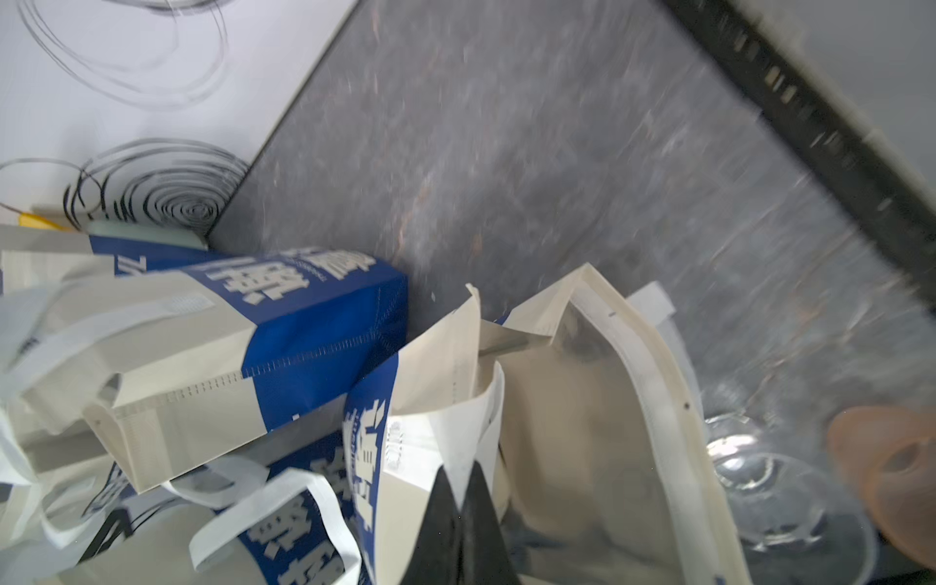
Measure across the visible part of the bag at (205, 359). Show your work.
True span ≈ 15.4 cm
Opposite edges: (192, 266), (220, 454)
Apparent span = √((220 - 192)² + (454 - 266)²) = 190 px
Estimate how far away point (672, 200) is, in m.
0.296
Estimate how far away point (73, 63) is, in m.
0.405
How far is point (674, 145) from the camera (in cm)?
29.4
